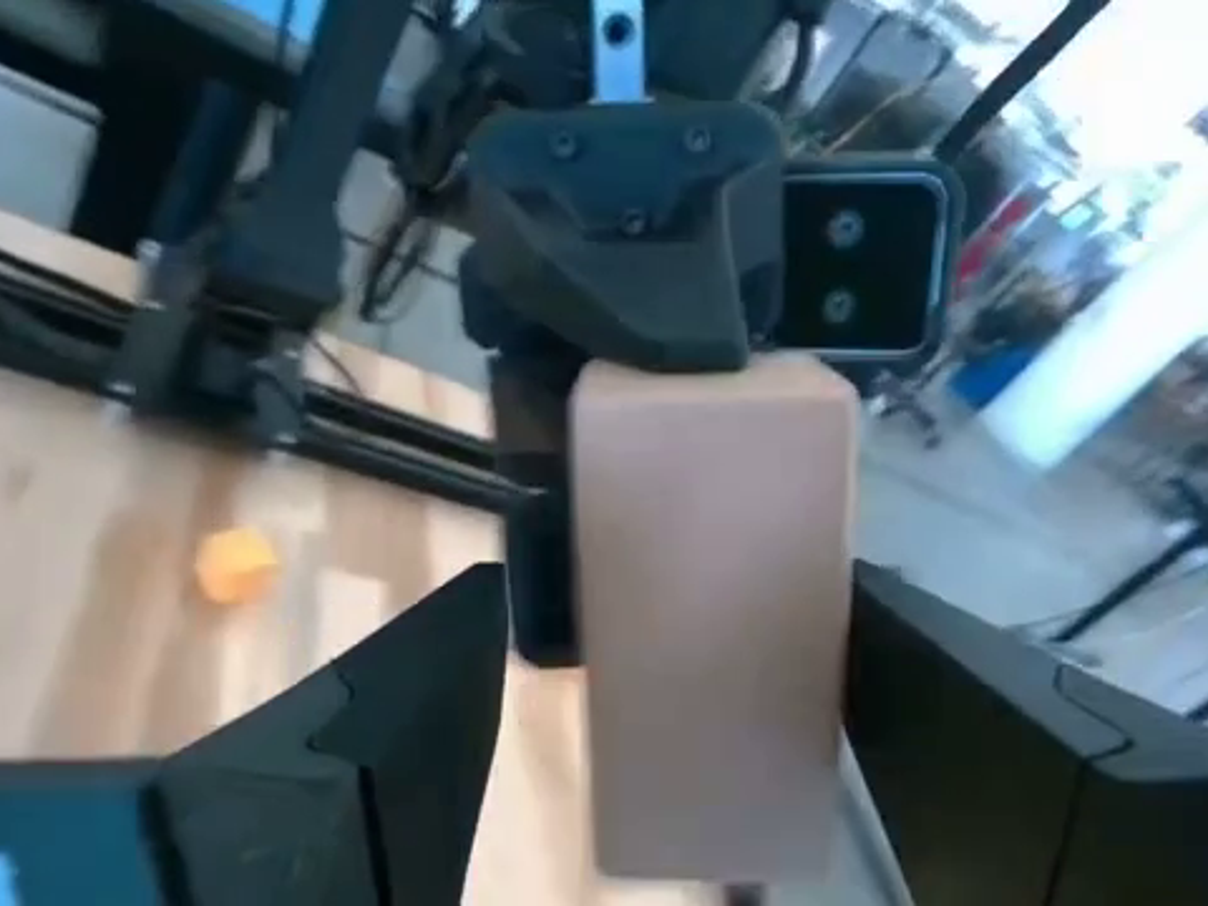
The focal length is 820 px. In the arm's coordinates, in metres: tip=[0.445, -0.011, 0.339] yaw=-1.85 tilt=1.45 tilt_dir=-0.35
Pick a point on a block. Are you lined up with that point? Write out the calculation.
Block: at (718, 580)
Going straight down, the gripper lands at: (667, 599)
Offset right in the picture ≈ -0.001 m
Offset up in the picture ≈ -0.011 m, ignoring height (the point only appears above the landing spot because of the viewpoint)
Picture right, in the arm's axes = (cos(yaw), sin(yaw)) = (cos(-1.85), sin(-1.85)) = (-0.276, -0.961)
Picture up, in the arm's axes = (-sin(yaw), cos(yaw)) = (0.961, -0.276)
Move = offset right × picture right + offset up × picture up = -0.001 × (-0.276, -0.961) + (-0.011) × (0.961, -0.276) = (-0.010, 0.004) m
New position = tip + move = (0.445, -0.011) + (-0.010, 0.004) = (0.435, -0.007) m
Distance to move = √((-0.010)² + 0.004²) = 0.011 m
Lined up (within 0.02 m)? 0.011 < 0.02, so yes
